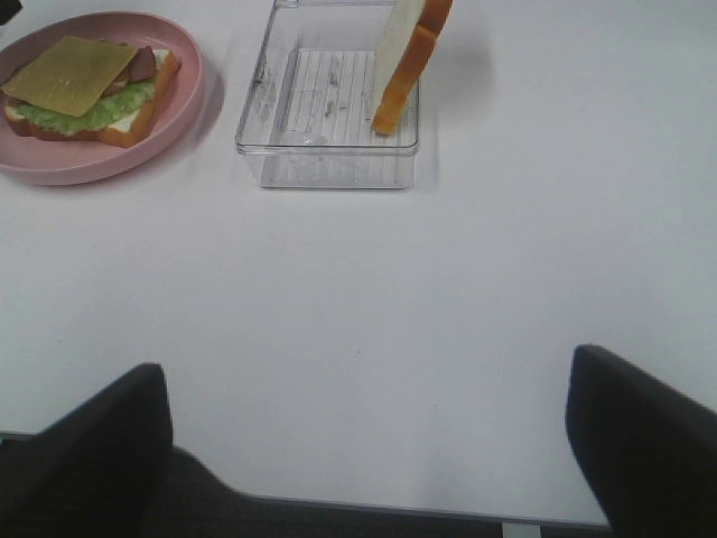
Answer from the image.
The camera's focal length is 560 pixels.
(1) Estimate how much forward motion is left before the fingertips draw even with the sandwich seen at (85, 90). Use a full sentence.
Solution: The approach-axis offset between the TCP and the sandwich seen at (85, 90) is 37.3 cm.
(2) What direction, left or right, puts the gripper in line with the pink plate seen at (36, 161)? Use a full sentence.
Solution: With respect to the fingers, the pink plate is located on the left.
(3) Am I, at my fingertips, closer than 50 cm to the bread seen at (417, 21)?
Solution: Yep
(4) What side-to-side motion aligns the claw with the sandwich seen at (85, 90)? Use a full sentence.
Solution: In the left-right direction, the sandwich seen at (85, 90) is displaced from the claw by 21.2 cm to the left.
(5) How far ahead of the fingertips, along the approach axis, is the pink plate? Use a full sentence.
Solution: The remaining forward travel before the fingers are even with the pink plate is 35.4 cm.
